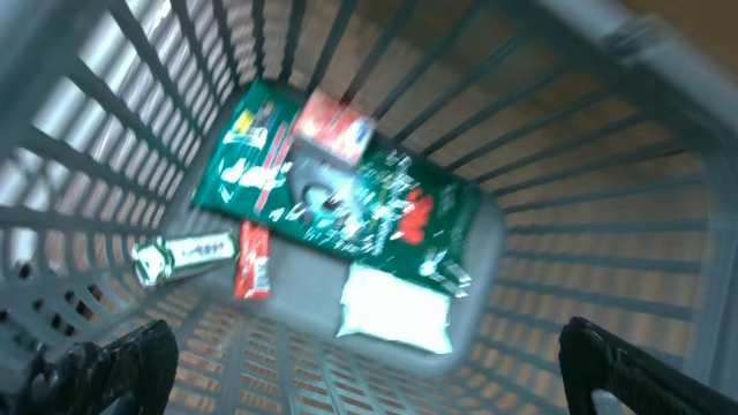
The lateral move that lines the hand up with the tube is 157 millimetres left.
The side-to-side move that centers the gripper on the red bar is 113 millimetres left.
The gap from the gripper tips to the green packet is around 310 millimetres.
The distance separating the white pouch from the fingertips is 324 millimetres.
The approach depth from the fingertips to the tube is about 195 millimetres.
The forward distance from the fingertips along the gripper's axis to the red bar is 236 millimetres.
